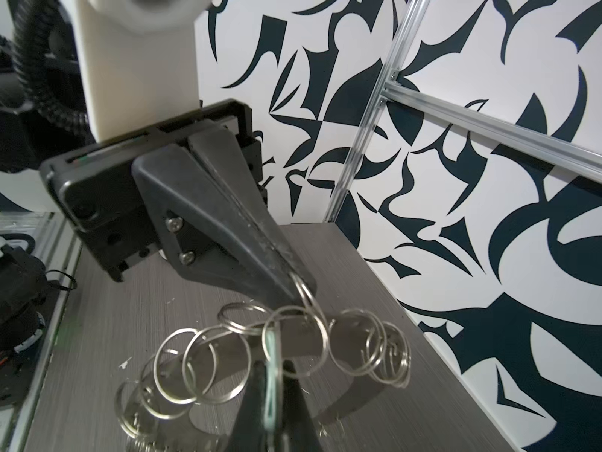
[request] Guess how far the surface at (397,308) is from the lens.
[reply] 65.7 centimeters
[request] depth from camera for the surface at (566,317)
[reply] 45.8 centimeters
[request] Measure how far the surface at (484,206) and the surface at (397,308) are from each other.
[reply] 28.2 centimeters
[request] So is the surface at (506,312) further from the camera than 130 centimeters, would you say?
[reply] no
